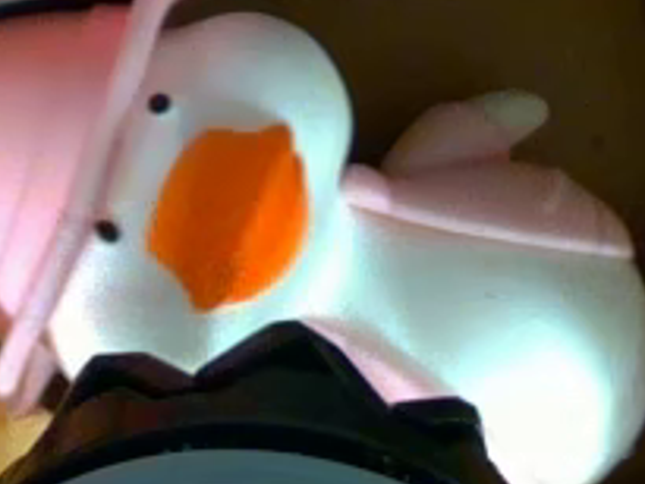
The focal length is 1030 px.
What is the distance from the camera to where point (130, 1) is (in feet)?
0.423

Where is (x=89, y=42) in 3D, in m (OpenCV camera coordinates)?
(-0.027, -0.023, 0.121)

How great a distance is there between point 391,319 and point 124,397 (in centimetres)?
5.0

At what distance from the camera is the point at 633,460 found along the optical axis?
0.187 meters

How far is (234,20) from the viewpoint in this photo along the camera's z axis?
123 millimetres

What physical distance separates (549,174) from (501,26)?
3.7 cm

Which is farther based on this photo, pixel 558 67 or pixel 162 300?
pixel 558 67

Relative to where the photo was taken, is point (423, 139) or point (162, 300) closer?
point (162, 300)

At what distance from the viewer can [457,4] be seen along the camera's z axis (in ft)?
0.548

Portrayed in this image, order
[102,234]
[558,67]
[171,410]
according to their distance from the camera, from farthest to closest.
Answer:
[558,67]
[102,234]
[171,410]

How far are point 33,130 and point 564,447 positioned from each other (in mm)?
77

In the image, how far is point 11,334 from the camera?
117 millimetres

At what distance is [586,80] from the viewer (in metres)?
0.173

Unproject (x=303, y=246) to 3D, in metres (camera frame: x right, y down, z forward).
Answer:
(-0.002, 0.001, 0.121)

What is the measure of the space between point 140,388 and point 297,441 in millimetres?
19

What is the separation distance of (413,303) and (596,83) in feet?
0.211

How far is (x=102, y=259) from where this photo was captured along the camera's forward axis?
11.4 cm

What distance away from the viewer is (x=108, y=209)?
11.3cm

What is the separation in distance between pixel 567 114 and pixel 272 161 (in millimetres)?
75

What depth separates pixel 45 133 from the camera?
0.116 metres

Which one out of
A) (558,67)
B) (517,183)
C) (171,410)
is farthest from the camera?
(558,67)

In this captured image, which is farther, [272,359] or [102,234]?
[102,234]

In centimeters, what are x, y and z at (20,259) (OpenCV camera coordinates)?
(-3.5, 0.2, 11.6)
